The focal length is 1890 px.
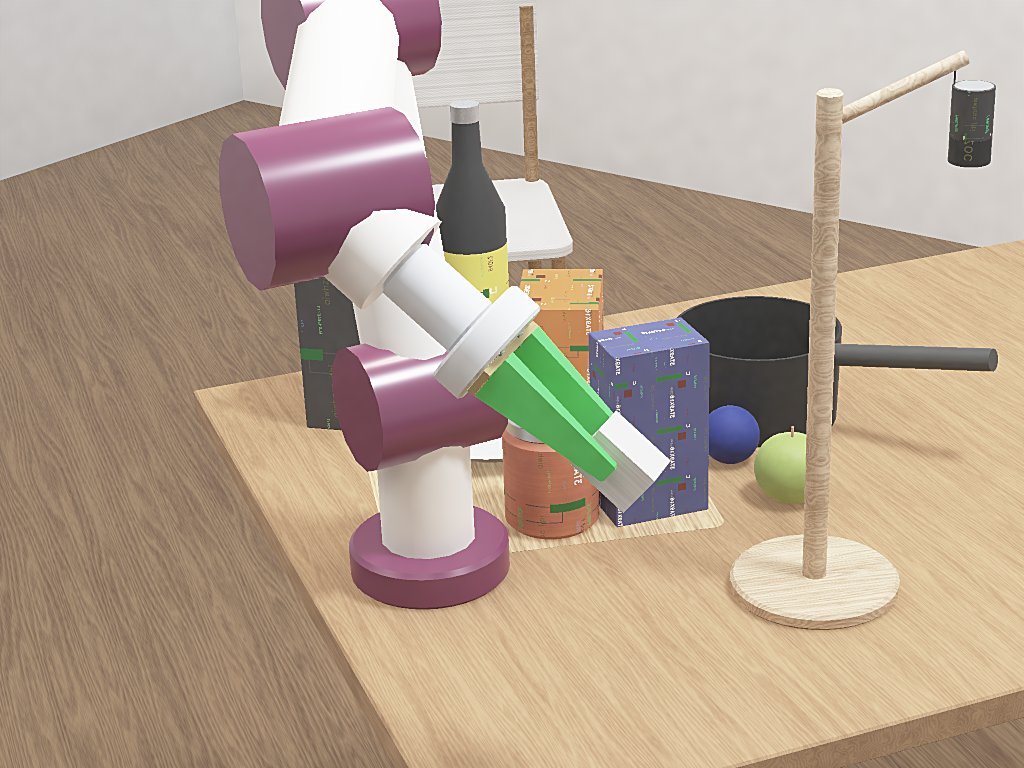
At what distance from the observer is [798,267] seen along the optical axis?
4658mm

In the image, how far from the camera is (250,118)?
6045 millimetres

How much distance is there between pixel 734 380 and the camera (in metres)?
1.85

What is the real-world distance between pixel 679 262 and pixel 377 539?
3.14 metres

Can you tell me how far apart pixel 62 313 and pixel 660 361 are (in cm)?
312.8

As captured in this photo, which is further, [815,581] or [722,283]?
[722,283]

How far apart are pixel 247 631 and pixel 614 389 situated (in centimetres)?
166.3

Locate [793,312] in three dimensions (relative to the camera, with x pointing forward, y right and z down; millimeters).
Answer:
(1975, 294, -75)

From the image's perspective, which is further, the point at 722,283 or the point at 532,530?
the point at 722,283

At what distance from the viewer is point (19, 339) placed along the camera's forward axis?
4.42 m

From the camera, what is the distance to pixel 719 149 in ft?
16.84

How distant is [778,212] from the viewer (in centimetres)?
503.4

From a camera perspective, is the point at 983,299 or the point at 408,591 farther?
the point at 983,299

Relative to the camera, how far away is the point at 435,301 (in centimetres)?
127.9

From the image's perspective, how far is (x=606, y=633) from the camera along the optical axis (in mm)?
1569

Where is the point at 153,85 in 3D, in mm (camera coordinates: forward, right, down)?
(5925, -1123, -935)

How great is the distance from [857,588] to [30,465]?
254.7 centimetres
